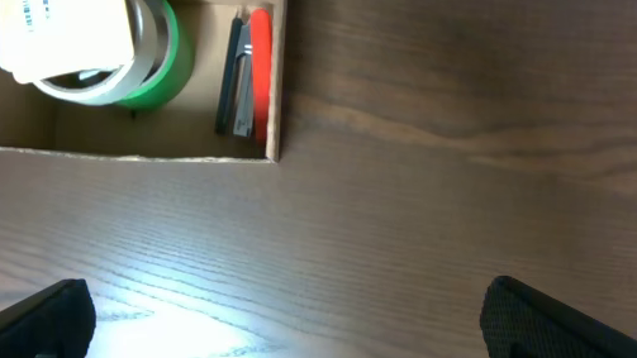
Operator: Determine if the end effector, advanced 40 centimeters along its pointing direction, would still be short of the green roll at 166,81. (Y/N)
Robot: N.
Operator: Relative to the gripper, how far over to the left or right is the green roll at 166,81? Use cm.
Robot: Looks like 8.8 centimeters to the left.
